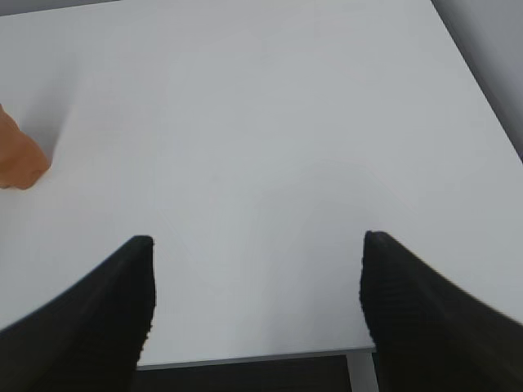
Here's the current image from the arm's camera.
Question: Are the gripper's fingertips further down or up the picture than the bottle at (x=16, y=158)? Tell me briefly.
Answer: In the picture, the gripper's fingertips appear further down.

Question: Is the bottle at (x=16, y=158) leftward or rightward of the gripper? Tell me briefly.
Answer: Confirmed: left.

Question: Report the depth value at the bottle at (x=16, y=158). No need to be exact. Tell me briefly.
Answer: Looks like 44cm.

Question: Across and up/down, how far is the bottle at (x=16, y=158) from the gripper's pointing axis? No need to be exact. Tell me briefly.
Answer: Move 26cm to the left and 9cm down.

